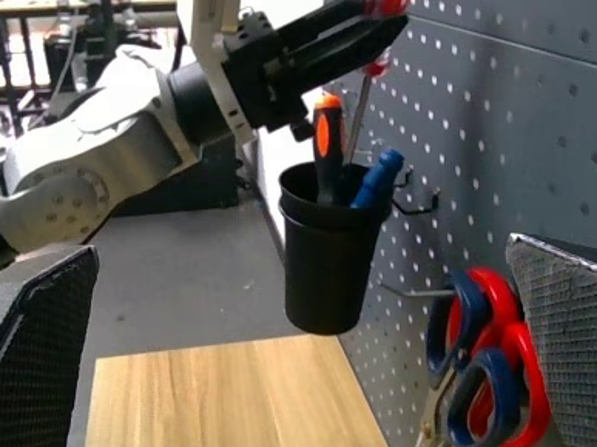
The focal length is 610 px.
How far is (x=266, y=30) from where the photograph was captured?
1.099ft

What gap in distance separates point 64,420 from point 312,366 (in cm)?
62.5

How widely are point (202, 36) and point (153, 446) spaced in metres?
0.414

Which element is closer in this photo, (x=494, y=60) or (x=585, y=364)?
(x=585, y=364)

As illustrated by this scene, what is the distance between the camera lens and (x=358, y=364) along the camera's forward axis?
2.180 feet

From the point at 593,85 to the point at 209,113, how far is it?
0.193 meters

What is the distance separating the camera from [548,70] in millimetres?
309

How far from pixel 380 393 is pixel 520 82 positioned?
0.360m

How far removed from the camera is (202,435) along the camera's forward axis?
0.588m

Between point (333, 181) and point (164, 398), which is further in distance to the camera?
point (164, 398)

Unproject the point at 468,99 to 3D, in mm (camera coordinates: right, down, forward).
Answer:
(106, -78, 390)

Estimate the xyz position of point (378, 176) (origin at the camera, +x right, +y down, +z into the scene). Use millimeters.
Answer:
(51, -31, 399)

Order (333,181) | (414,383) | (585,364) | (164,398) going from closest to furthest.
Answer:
(585,364)
(333,181)
(414,383)
(164,398)

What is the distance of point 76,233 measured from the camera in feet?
1.126

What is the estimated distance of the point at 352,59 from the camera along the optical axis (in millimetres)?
352

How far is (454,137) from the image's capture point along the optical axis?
1.353ft

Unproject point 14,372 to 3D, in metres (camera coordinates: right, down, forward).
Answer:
(-0.033, 0.017, 0.068)

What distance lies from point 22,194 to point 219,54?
0.438 ft

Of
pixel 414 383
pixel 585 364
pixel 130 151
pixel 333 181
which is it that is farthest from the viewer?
pixel 414 383

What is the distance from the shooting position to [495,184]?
1.214 feet

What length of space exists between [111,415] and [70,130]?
378 millimetres

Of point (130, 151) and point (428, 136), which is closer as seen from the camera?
point (130, 151)

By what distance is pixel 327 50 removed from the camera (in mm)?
347
